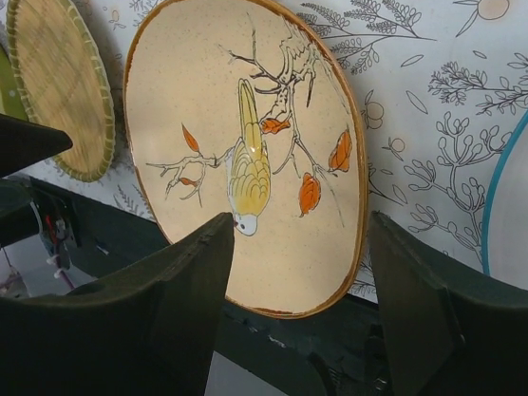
Query: Tell me the gap between the fingertips and the woven-straw plate at pixel x=58, y=67.
Result: 32.4 centimetres
